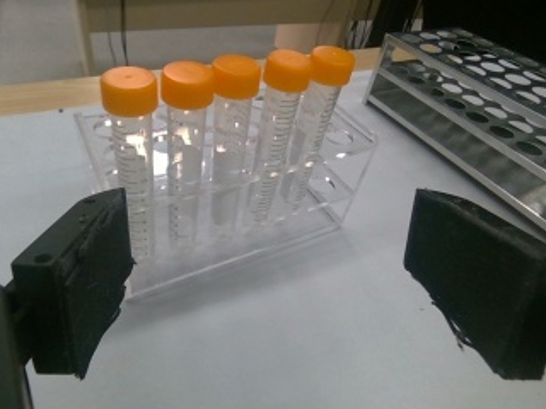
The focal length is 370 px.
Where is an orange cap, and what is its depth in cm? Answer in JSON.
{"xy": [186, 79], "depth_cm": 13.9}
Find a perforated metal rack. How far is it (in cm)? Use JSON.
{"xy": [463, 99], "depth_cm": 32.1}
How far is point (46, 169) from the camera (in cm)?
27.7
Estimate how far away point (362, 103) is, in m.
0.40
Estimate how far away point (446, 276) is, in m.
0.08
